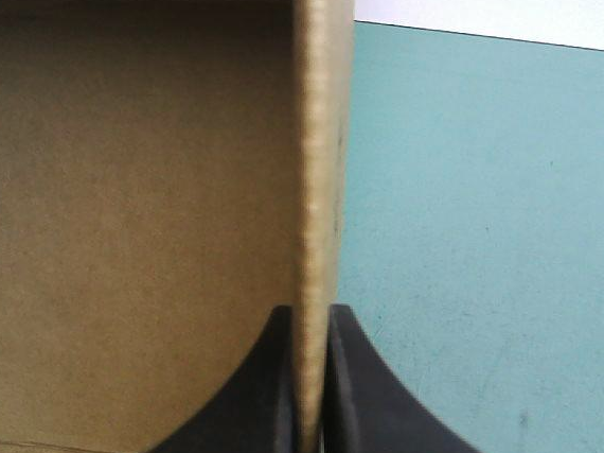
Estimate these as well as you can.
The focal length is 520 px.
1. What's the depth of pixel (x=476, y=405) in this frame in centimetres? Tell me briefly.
Looks like 37.9 centimetres.
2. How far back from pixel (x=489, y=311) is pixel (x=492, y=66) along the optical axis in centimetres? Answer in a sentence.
The gap is 10.3 centimetres.
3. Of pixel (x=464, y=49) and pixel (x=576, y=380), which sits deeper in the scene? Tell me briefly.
pixel (x=464, y=49)
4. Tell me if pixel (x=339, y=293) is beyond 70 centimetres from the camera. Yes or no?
no
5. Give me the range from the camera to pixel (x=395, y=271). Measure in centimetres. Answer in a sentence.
The camera is 42.9 centimetres from pixel (x=395, y=271).
